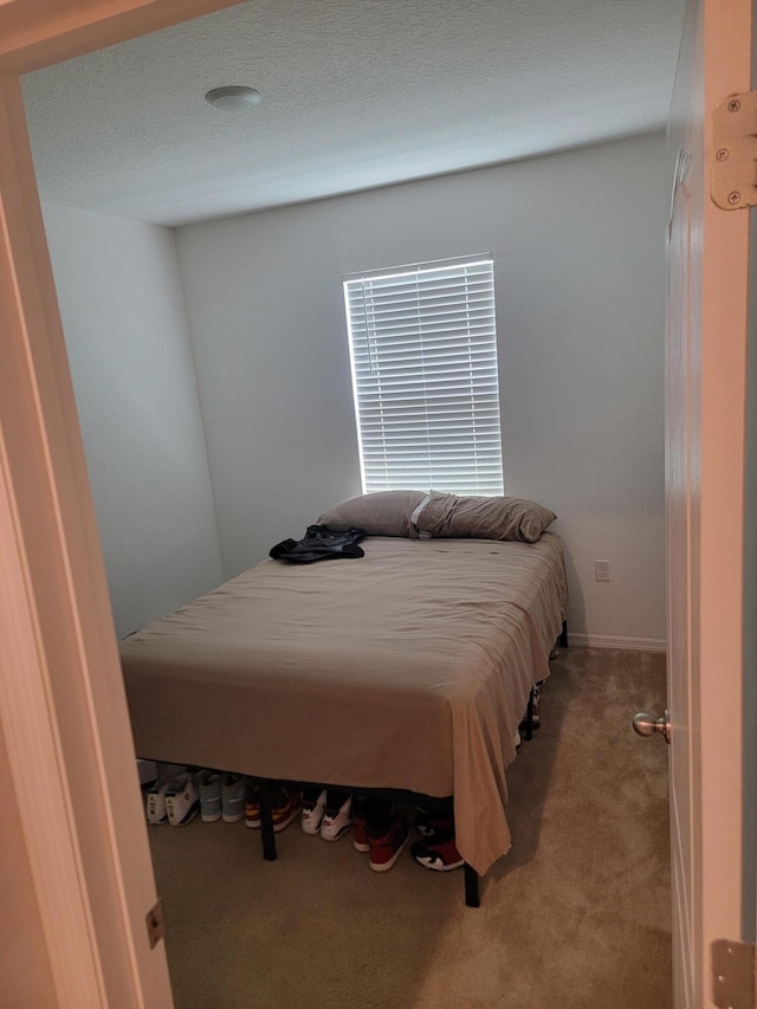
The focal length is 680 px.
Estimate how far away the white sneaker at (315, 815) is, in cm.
238.1
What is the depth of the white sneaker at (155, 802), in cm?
250.4
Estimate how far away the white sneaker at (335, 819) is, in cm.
233.8
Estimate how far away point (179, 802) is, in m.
2.51
